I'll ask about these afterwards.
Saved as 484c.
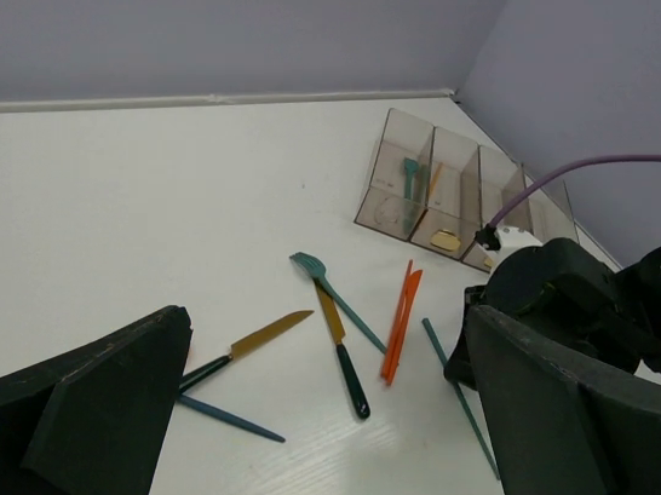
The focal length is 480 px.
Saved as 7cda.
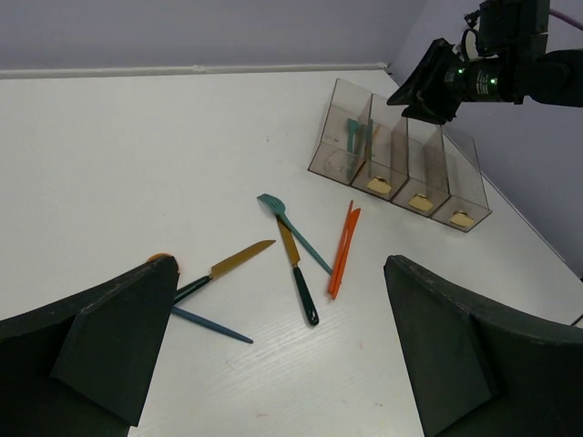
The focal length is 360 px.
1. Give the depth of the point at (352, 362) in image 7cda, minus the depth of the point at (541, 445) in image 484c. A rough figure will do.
13 inches
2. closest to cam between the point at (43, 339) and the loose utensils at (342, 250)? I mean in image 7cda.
the point at (43, 339)
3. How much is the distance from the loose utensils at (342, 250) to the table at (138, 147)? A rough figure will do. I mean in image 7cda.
approx. 13 inches
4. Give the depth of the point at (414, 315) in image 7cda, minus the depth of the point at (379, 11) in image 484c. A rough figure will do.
-26 inches
